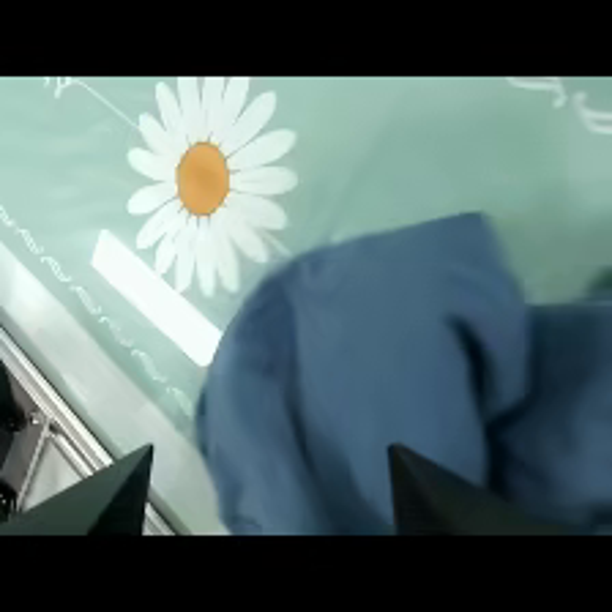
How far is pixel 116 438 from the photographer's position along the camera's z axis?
0.410 m

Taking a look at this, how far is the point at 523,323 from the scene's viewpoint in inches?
9.65

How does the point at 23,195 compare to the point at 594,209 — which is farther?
the point at 23,195

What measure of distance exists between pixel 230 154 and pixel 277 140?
0.026 m

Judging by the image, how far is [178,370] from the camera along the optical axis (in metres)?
0.363

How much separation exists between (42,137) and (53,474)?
0.752 ft

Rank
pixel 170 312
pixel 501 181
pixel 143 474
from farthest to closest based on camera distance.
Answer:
pixel 170 312 > pixel 501 181 > pixel 143 474

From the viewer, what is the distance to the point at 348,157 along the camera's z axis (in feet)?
0.939

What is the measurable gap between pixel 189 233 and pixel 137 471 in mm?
178

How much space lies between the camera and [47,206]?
372 millimetres

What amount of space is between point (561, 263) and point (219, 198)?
162mm

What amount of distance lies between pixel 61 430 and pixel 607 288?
1.115 ft

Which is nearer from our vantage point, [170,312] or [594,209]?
[594,209]

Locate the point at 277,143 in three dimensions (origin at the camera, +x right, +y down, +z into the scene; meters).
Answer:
(0.005, -0.092, 0.294)

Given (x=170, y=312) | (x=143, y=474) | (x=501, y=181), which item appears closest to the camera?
(x=143, y=474)

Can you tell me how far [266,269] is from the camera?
0.315 meters

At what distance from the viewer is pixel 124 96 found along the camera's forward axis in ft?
1.066

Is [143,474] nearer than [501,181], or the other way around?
[143,474]

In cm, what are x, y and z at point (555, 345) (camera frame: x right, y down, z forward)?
(11.3, 0.2, 24.5)

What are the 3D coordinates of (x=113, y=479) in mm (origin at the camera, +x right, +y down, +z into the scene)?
(-40, 36, 163)

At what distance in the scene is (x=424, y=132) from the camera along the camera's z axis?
268 millimetres

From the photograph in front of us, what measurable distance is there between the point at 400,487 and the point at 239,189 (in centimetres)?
18.1

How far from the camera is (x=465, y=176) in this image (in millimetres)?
262
